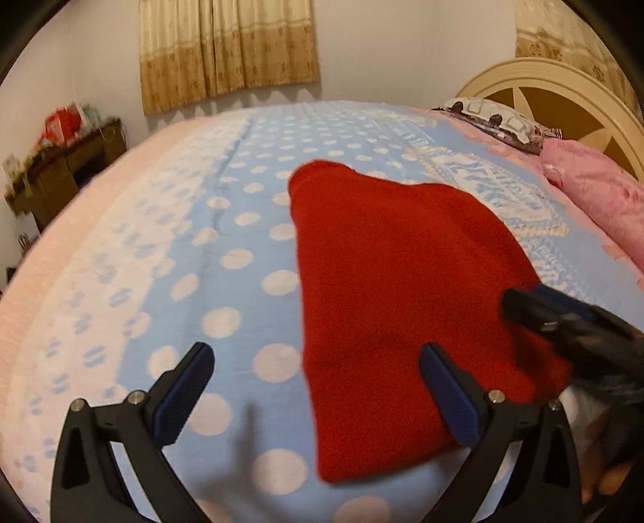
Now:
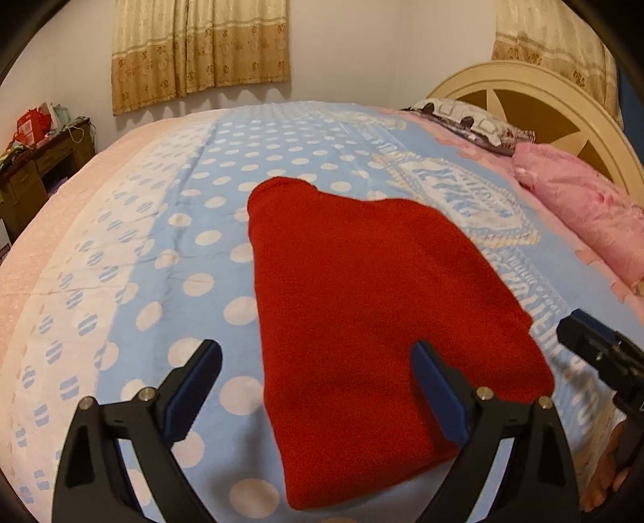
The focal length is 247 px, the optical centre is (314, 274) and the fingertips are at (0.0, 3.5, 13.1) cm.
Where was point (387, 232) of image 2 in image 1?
[425, 213]
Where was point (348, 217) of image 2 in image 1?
[387, 199]
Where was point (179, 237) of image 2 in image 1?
[217, 217]
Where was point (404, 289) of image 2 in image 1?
[442, 265]
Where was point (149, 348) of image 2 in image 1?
[183, 317]
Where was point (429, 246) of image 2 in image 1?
[465, 226]
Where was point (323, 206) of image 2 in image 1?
[362, 187]
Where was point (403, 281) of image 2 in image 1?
[440, 258]
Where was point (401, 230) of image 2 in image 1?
[438, 211]
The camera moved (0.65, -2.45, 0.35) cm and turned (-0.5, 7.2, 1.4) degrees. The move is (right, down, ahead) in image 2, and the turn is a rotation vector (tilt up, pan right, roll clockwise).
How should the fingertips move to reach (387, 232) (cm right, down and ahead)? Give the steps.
In image 1: (425, 213)
Lens distortion: too large to triangulate
Estimated depth ≈ 20.3 cm
Right of the camera ≈ 6.3 cm
Down from the camera ≈ -3.6 cm
From the fingertips = (right, down, depth) − fingertips = (6.3, -3.6, 20.3) − (0.0, 3.5, 13.1) = (6.3, -7.1, 7.2) cm
Would closing now pinch that exact spot? no
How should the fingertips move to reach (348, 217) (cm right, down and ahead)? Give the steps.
In image 1: (387, 199)
Lens distortion: too large to triangulate
Estimated depth ≈ 21.4 cm
Right of the camera = (x − centre x) × depth ÷ focal length = (348 − 314) × 21.4 ÷ 247 = 2.9 cm
Down from the camera = (y − centre y) × depth ÷ focal length = (217 − 274) × 21.4 ÷ 247 = -4.9 cm
From the fingertips = (right, down, depth) − fingertips = (2.9, -4.9, 21.4) − (0.0, 3.5, 13.1) = (2.9, -8.4, 8.3) cm
Would closing now pinch that exact spot? no
